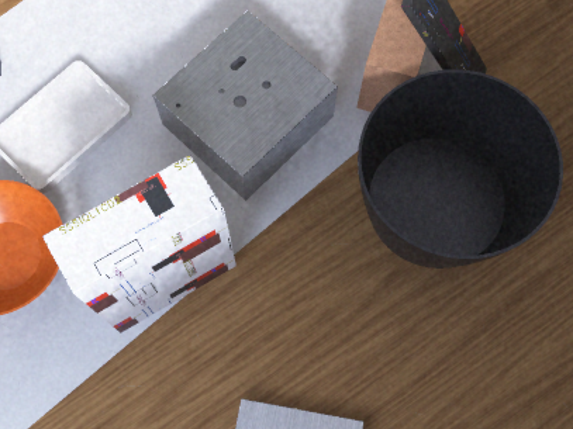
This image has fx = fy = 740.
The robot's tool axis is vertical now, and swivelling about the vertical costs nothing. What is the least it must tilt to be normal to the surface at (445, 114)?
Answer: ~78°
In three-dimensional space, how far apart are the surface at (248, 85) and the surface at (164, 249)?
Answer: ~20 cm
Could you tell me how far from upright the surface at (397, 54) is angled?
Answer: ~90°
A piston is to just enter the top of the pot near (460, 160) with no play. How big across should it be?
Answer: ~16 cm
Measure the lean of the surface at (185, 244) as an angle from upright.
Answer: ~0°
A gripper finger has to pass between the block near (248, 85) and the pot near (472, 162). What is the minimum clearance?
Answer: ~5 cm
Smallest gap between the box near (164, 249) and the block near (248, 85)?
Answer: ~4 cm
